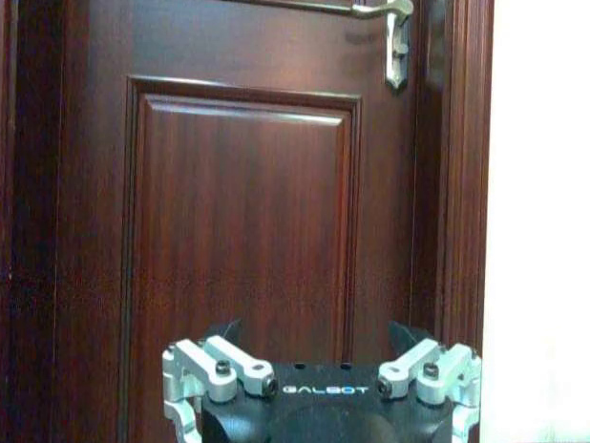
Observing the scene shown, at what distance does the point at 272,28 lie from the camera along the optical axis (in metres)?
0.604

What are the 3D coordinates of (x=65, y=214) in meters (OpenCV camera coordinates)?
(-0.414, -0.010, 0.571)

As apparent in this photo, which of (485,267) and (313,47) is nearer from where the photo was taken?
(485,267)

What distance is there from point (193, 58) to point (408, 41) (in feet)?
1.372

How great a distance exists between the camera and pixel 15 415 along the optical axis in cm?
50.1

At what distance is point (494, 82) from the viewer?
0.527 metres

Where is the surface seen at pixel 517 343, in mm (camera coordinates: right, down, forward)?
(387, 158, 526)

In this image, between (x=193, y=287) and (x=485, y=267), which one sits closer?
(x=485, y=267)

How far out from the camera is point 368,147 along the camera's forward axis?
2.027 ft

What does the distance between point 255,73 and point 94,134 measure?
0.307 meters

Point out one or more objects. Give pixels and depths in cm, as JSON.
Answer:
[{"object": "silver door handle", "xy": [391, 35], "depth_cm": 60.7}]

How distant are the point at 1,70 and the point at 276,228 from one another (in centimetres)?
45.5

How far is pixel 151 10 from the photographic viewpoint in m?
0.586

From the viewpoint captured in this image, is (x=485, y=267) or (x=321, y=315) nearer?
(x=485, y=267)

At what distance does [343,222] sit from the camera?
61.6 centimetres

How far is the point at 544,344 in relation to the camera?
0.529 meters

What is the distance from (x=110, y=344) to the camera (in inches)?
22.94

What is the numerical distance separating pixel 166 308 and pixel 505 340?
1.999 ft
